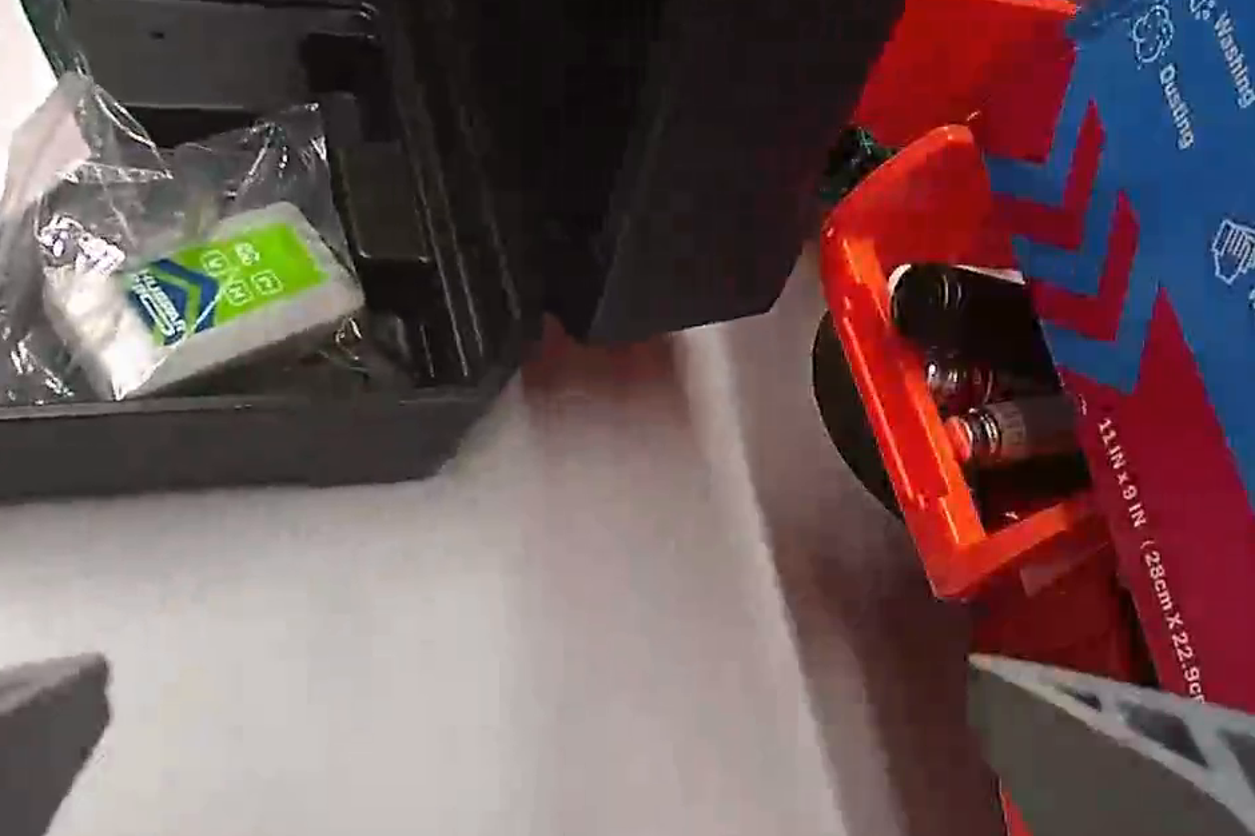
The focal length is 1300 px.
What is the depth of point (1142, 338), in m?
0.235
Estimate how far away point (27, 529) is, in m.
0.331
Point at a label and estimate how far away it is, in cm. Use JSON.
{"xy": [212, 281], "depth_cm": 34.0}
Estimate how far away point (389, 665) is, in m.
0.345
